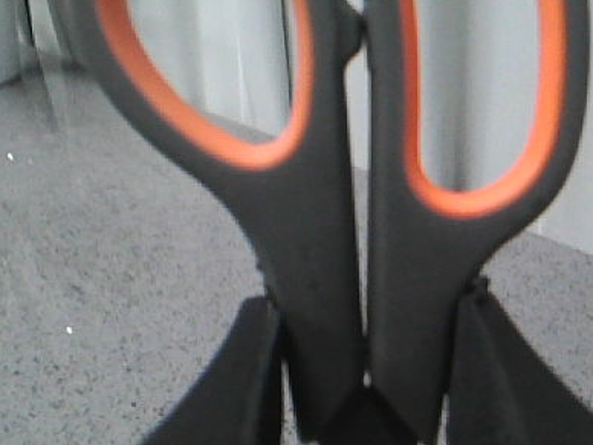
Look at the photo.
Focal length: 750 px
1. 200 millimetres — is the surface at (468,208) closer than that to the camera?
Yep
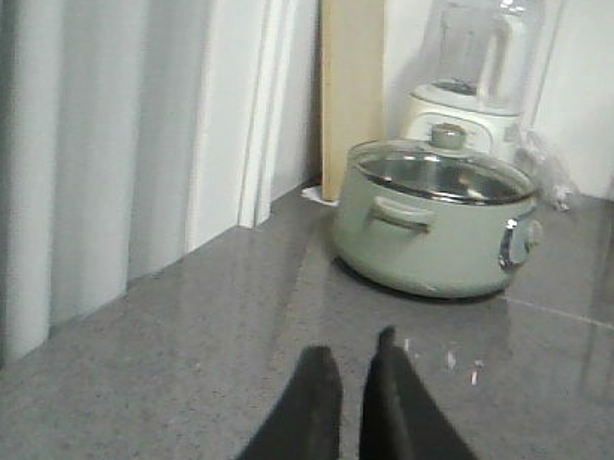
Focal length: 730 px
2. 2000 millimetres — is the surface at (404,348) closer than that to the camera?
Yep
